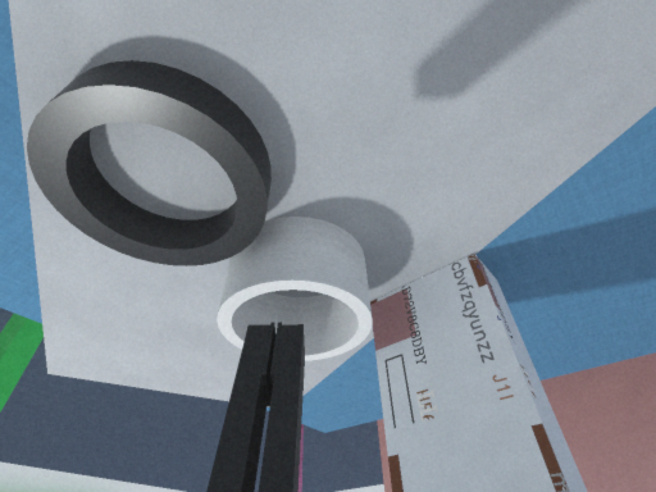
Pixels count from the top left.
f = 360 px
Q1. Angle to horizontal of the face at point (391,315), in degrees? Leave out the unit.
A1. 90

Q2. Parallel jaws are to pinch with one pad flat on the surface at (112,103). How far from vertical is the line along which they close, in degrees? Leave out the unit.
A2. 0

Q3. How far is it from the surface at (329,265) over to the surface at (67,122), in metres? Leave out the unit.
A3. 0.132

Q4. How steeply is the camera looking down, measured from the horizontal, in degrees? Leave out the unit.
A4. 43

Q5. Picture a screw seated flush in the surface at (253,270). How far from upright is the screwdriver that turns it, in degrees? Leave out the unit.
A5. 90

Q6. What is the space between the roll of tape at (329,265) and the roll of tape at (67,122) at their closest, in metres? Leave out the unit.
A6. 0.005

